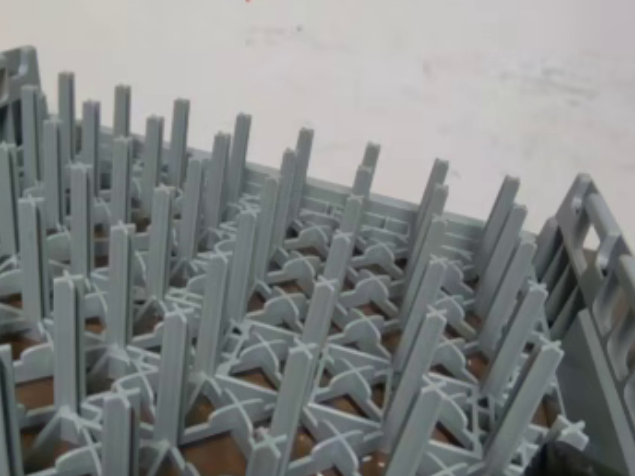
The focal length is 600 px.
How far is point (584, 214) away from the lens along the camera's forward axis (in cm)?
43.4

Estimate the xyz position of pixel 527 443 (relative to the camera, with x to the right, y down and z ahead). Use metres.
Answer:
(0.113, 0.112, 0.335)

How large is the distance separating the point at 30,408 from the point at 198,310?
112 mm

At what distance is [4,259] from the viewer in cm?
39.3

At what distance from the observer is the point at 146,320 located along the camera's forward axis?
0.368 m

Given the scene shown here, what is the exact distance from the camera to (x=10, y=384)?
22.2cm

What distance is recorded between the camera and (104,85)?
2.077ft

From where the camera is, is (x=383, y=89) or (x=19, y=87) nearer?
(x=19, y=87)

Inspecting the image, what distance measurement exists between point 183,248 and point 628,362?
291mm

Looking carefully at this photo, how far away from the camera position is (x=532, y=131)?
1.955 feet

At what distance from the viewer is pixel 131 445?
0.706ft

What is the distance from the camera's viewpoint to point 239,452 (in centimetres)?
29.9

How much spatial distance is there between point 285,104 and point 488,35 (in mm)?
198

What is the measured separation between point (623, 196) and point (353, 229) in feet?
0.992

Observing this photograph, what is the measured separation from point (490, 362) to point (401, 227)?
0.592 feet

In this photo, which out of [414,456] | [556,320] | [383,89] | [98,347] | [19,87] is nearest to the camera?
[414,456]

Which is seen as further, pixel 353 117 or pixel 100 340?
pixel 353 117

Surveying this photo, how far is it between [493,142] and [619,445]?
0.365 m

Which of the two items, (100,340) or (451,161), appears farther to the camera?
(451,161)

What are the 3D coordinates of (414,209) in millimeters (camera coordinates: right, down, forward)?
(83, -25, 542)

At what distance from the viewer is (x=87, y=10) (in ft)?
1.972

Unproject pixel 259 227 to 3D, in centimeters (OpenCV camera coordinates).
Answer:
(-4.0, -0.7, 40.6)

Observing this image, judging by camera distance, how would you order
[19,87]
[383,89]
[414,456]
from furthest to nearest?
[383,89]
[19,87]
[414,456]
